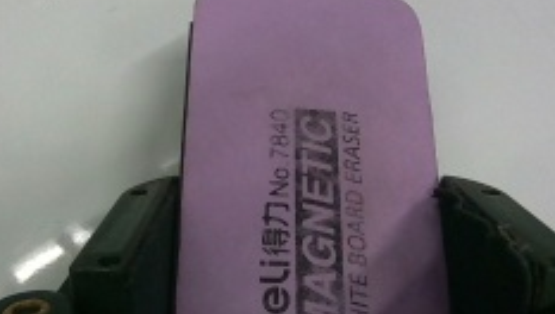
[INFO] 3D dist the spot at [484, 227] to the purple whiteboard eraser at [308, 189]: 3 cm
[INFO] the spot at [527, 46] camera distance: 16 cm
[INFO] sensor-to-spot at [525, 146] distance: 14 cm
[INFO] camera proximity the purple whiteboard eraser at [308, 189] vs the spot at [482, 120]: the purple whiteboard eraser at [308, 189]
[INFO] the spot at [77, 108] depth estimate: 13 cm
